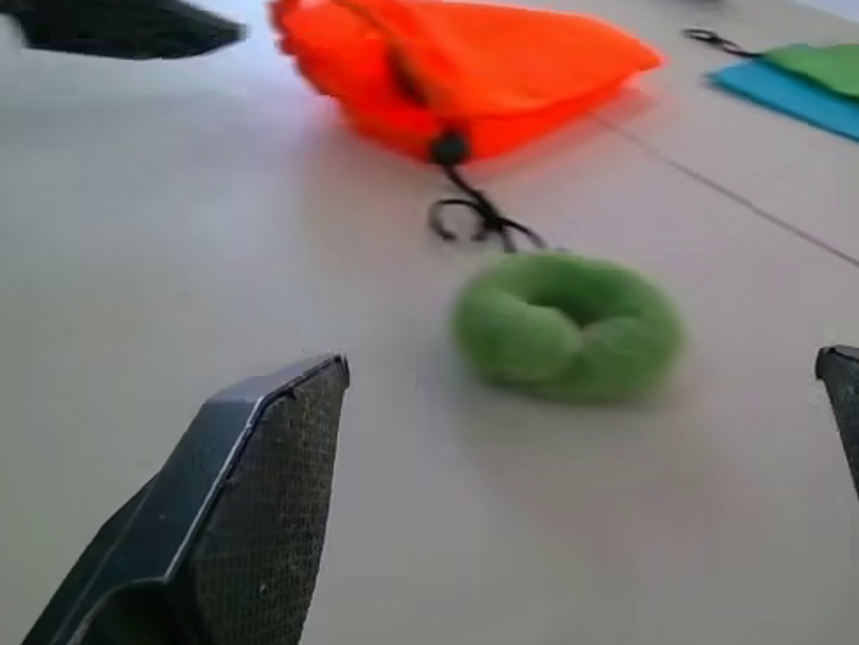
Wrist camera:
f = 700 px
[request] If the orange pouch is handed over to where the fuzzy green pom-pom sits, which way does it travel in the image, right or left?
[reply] right
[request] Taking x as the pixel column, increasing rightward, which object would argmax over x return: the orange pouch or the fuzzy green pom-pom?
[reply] the fuzzy green pom-pom
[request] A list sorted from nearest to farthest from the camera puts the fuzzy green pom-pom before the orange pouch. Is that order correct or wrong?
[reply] correct
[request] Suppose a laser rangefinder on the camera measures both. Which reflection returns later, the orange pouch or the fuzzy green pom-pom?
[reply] the orange pouch
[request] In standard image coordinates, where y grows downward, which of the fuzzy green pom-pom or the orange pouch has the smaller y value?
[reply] the orange pouch
